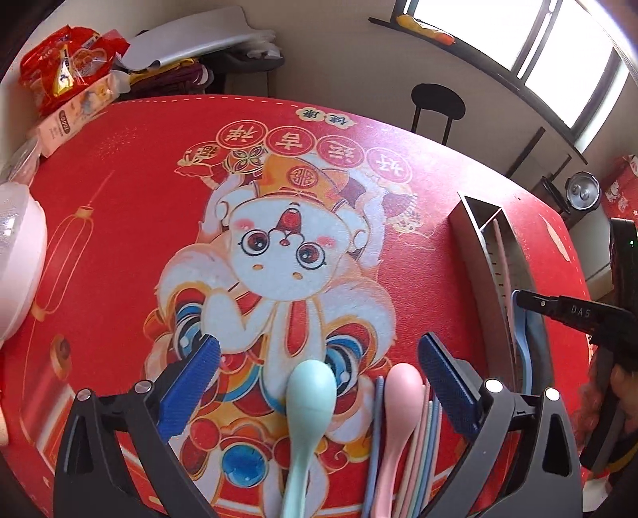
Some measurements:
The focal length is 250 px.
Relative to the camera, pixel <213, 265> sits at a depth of 20.6 centimeters.
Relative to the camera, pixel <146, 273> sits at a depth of 18.9 centimeters.
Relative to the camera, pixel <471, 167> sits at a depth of 38.9 centimeters.
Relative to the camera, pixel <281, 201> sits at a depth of 25.5 centimeters.
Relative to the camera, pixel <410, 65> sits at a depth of 73.0 centimeters.
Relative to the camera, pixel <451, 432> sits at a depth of 16.4 centimeters.
